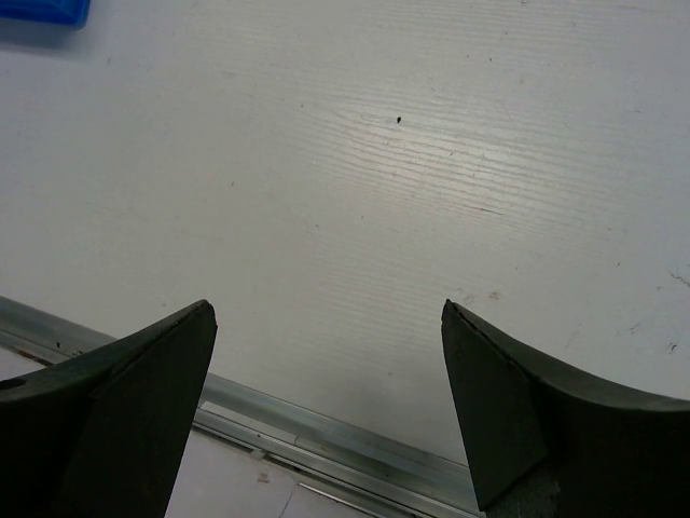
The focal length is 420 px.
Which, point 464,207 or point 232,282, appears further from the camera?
point 232,282

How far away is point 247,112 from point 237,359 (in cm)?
17.2

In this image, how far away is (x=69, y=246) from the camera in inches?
12.91

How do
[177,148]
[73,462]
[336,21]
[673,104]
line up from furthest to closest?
1. [177,148]
2. [336,21]
3. [673,104]
4. [73,462]

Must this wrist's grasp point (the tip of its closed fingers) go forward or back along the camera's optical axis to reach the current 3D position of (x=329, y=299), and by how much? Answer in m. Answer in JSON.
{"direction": "forward", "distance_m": 0.129}

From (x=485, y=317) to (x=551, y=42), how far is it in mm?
169

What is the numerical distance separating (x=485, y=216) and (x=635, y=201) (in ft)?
0.270

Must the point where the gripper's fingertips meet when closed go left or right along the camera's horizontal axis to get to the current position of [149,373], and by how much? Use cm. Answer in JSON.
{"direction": "left", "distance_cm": 4.0}

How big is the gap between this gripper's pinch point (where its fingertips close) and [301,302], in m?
0.136

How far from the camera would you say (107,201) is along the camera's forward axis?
32.0 centimetres

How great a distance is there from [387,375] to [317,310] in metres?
0.062

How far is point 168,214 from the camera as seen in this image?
307 millimetres

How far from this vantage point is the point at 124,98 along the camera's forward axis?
317mm

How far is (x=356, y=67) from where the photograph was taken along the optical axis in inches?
10.85

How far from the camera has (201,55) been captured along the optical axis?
30.2cm

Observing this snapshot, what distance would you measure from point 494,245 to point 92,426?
228 millimetres

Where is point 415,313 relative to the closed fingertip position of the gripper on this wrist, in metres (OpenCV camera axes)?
(0.050, 0.014, 0.116)

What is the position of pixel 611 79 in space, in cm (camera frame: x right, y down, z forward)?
(15.4, -10.7, 24.1)

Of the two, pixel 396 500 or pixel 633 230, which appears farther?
pixel 396 500

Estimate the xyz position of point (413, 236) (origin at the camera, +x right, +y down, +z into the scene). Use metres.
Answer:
(0.043, -0.018, 0.266)

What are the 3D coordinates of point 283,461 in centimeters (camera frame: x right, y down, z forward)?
(-4.3, 13.5, 28.9)

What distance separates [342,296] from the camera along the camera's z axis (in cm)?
27.7

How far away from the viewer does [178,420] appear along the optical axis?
11.8 cm

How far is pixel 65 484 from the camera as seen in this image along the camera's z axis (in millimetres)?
71

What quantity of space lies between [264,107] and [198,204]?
0.082m

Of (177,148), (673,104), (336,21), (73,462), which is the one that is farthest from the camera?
(177,148)

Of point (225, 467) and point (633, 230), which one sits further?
point (225, 467)
